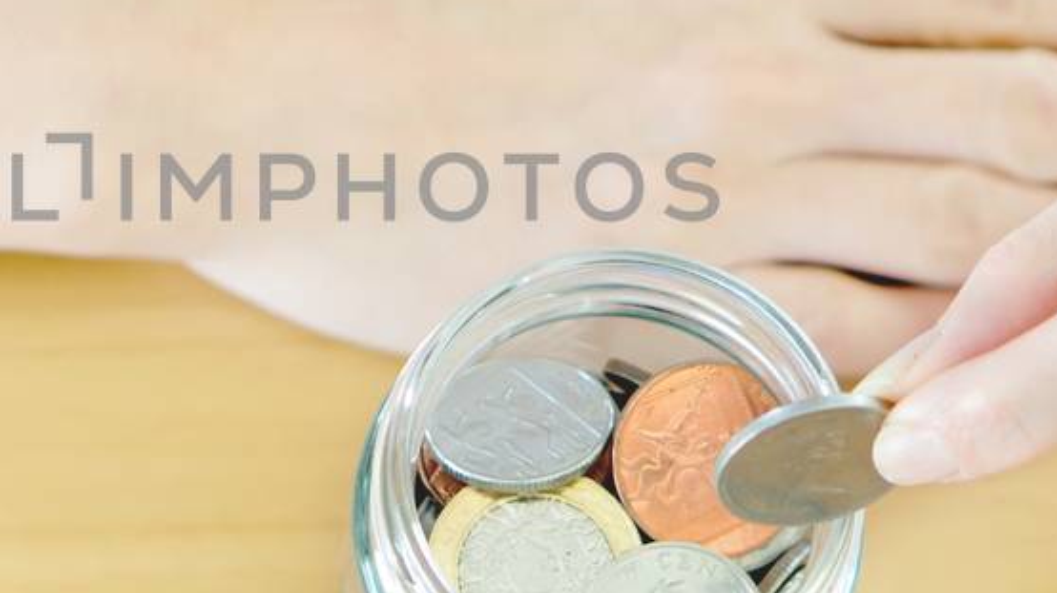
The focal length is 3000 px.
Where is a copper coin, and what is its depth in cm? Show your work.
Location: (685, 456)
Edge pixels: (685, 544), (689, 365)
Size in pixels = sqrt((689 - 685)^2 + (544 - 365)^2) = 179 px
Actual size: about 2.4 cm
Depth = focal length * actual size / size in pixels = 3000 * 2.4 / 179 = 40.2 cm
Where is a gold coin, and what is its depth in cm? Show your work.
Location: (491, 498)
Edge pixels: (434, 529), (622, 508)
Size in pixels = sqrt((622 - 434)^2 + (529 - 508)^2) = 189 px
Actual size: about 2.5 cm
Depth = focal length * actual size / size in pixels = 3000 * 2.5 / 189 = 39.7 cm
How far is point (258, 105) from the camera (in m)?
0.44
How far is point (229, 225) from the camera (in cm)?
43.5
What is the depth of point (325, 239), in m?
0.44
